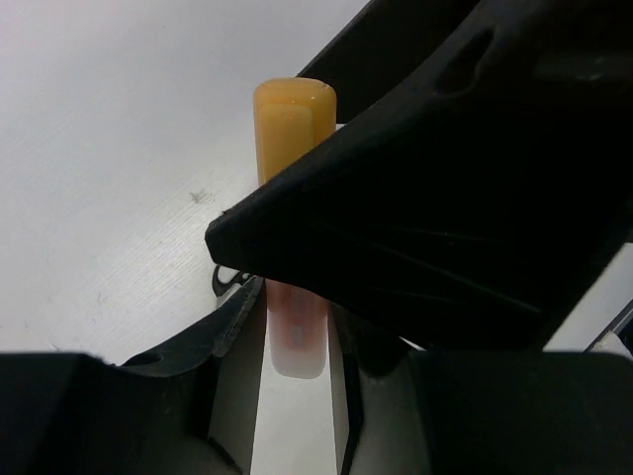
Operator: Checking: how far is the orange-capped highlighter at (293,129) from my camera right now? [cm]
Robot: Around 10.1 cm.
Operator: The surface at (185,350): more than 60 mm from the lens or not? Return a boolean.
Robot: true
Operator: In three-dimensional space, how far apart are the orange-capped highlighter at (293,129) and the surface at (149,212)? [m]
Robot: Roughly 0.307 m.
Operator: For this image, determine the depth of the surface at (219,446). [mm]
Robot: 72 mm from the camera.
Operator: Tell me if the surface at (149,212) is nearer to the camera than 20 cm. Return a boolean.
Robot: false
